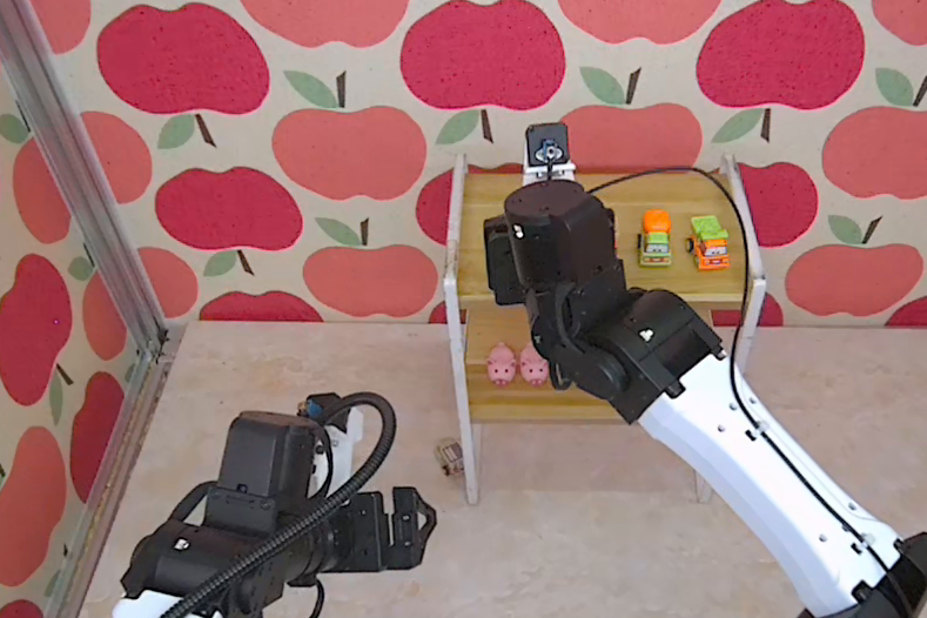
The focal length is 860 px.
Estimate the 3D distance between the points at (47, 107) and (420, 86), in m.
0.421
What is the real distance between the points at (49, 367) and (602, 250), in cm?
76.4
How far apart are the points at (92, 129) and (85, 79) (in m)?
0.062
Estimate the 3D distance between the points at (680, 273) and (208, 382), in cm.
69.6
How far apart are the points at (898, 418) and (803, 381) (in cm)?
13.0
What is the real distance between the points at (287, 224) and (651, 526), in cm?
61.7
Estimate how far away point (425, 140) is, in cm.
104.9
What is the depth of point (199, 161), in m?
1.063
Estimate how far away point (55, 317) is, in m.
1.064
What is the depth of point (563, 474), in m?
1.086
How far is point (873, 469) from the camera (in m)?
1.086
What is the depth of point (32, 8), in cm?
91.5
